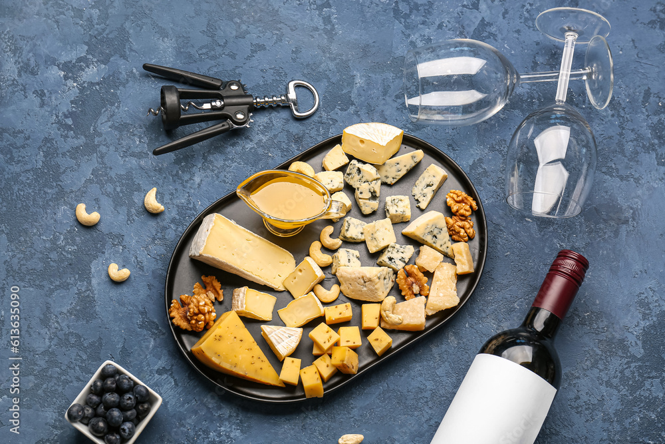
sensor-to-cheese platter arrangement at (x=326, y=267) distance ... 65.7 cm.
the white cheese slice at (x=241, y=251) observed depth ... 63.9 cm.
depth reading for the triangular cheese slice at (x=235, y=351) ... 61.4 cm.
